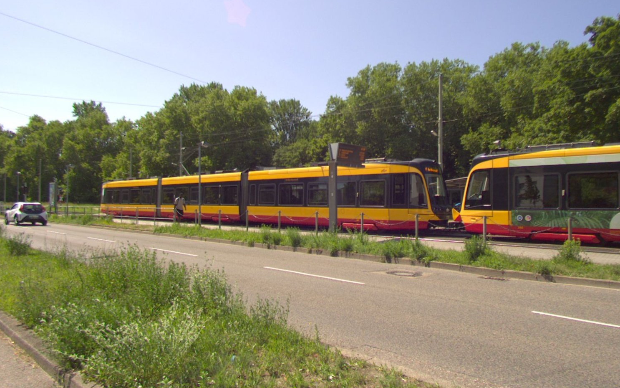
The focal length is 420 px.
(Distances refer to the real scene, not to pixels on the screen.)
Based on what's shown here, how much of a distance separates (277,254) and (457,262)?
5706 millimetres

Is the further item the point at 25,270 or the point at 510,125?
the point at 510,125

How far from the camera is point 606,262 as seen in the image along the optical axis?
30.8ft

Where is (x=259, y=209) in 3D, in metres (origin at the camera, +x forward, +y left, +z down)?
(25.17, 3.02, 0.88)

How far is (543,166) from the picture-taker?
1447cm

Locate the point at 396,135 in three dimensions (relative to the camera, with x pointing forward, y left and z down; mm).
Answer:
(63262, -13362, -8607)

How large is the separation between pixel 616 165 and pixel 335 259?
31.4 ft

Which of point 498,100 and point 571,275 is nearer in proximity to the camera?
point 571,275

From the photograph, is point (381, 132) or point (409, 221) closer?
point (409, 221)

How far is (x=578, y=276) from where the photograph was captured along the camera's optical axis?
830 cm

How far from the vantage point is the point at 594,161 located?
13.5m

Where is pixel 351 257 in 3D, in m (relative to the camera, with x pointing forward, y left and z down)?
(12.20, -1.21, 1.81)

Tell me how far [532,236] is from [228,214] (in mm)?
18204

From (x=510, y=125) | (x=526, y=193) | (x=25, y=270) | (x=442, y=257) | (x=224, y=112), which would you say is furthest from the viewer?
(x=224, y=112)

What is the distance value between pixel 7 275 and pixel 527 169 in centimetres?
1523

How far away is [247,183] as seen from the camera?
2624cm

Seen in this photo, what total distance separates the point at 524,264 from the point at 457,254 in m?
1.66

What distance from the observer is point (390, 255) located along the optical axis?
11327mm

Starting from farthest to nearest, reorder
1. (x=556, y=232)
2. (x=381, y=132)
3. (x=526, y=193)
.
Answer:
(x=381, y=132)
(x=526, y=193)
(x=556, y=232)

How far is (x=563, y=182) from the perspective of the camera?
1411 centimetres

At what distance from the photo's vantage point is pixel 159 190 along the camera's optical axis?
33983 mm

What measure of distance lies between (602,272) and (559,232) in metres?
6.58

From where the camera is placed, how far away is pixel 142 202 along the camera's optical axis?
119 feet
